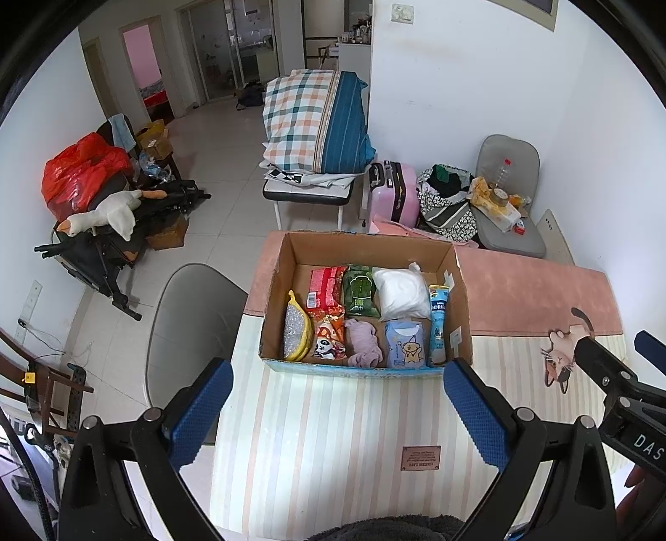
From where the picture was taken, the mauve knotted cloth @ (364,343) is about 0.419 m away.
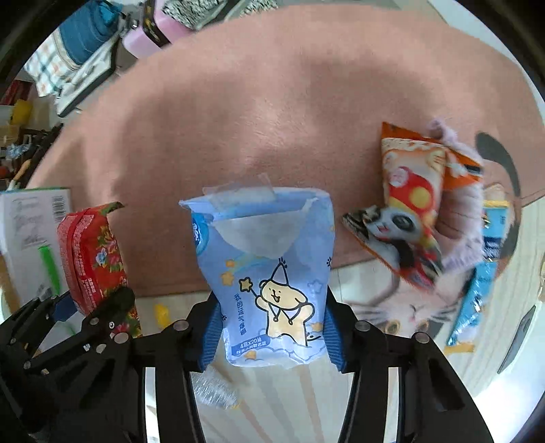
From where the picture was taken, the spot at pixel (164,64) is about 0.117 m away.
